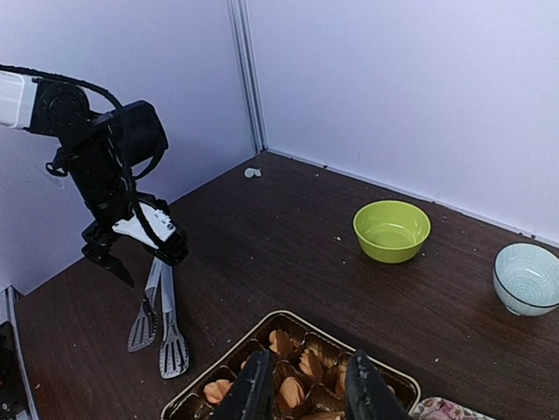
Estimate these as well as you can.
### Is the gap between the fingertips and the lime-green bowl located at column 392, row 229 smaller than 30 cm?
No

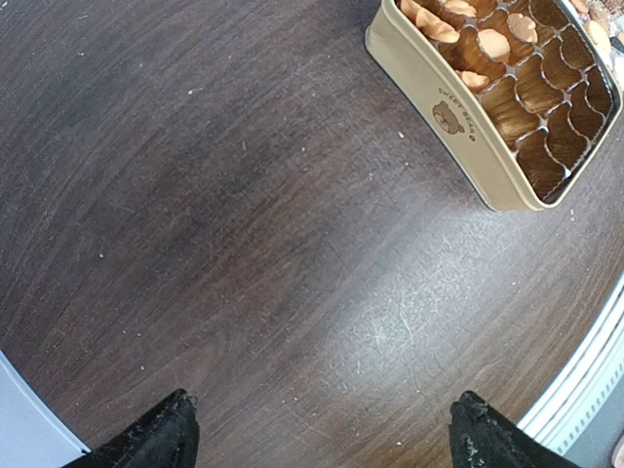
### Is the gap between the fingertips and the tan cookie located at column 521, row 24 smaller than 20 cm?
No

